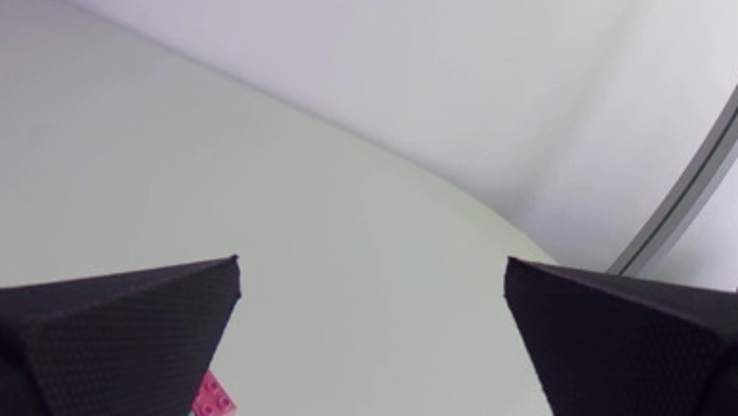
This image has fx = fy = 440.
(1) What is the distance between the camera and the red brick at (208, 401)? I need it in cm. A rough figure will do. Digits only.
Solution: 28
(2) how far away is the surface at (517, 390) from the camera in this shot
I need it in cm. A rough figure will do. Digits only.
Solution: 45
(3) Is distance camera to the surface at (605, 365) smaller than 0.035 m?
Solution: no
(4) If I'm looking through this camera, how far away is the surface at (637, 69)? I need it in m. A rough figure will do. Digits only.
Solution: 0.70
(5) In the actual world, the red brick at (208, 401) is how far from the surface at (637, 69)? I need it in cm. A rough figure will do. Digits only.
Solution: 87
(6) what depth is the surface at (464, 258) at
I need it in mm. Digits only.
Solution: 639
